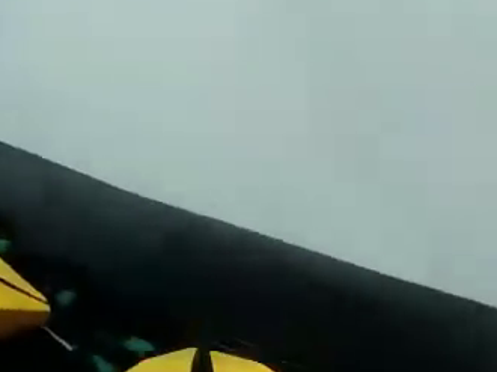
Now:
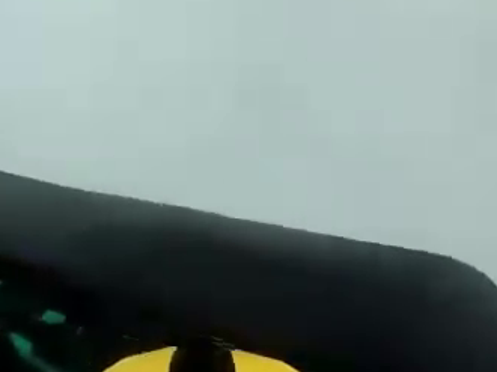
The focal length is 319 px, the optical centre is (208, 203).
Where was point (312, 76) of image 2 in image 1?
[401, 117]
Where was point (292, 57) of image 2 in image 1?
[384, 96]
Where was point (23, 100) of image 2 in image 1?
[97, 98]
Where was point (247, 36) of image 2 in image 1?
[342, 68]
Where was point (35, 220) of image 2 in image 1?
[108, 228]
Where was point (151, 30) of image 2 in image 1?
[243, 47]
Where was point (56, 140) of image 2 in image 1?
[129, 145]
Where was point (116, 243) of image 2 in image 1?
[198, 265]
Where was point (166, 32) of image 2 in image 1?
[259, 51]
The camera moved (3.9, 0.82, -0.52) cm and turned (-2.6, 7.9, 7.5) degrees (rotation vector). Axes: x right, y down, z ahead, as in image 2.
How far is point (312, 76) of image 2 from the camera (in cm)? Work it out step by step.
In image 1: (401, 117)
Lens distortion: too large to triangulate
Depth by eye ≈ 31.5 cm
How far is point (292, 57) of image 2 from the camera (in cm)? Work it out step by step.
In image 1: (384, 96)
Lens distortion: too large to triangulate
Depth by eye ≈ 31.5 cm
